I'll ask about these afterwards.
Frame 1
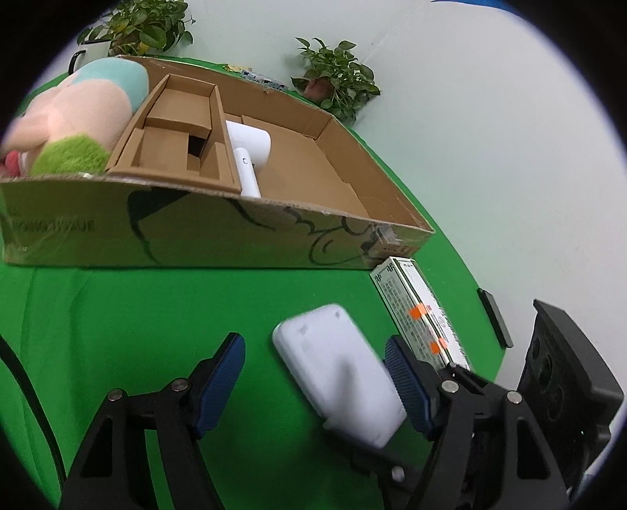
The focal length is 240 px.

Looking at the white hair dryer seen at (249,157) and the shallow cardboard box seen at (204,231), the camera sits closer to the shallow cardboard box.
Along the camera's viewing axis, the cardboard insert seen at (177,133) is 6.2 in out.
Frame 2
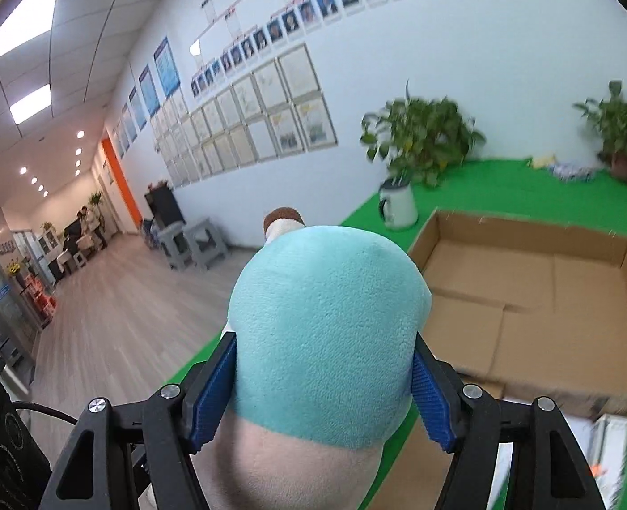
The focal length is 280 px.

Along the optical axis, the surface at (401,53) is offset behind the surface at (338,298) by 34.8 in.
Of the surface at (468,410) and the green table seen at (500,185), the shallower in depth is the surface at (468,410).
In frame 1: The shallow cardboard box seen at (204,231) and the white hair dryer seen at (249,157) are 4.1 in apart.
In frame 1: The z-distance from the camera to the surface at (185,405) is 2.5 in.
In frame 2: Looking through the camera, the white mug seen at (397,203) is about 26.0 in away.
